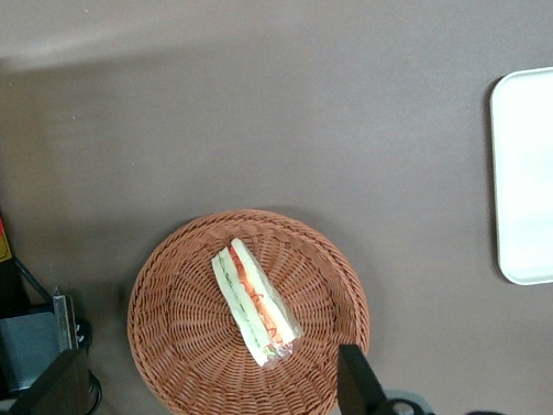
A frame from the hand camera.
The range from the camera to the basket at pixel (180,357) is 56.4 cm.
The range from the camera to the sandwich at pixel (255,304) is 47.2 cm.
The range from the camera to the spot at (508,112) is 52.5 cm.
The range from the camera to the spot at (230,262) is 51.8 cm.
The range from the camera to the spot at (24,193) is 55.2 cm.
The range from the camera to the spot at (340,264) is 50.2 cm.
